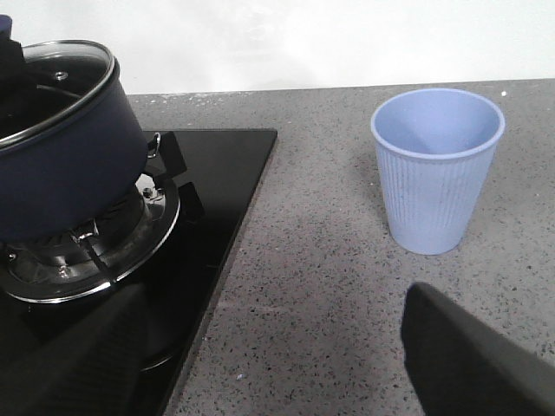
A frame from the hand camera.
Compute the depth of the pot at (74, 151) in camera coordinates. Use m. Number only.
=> 0.295
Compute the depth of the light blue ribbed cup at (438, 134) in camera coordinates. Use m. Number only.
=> 0.316
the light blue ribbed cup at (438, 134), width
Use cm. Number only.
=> 7.2
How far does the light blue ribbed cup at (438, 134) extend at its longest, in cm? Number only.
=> 11.7
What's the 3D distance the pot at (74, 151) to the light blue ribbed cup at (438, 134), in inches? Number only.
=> 10.3
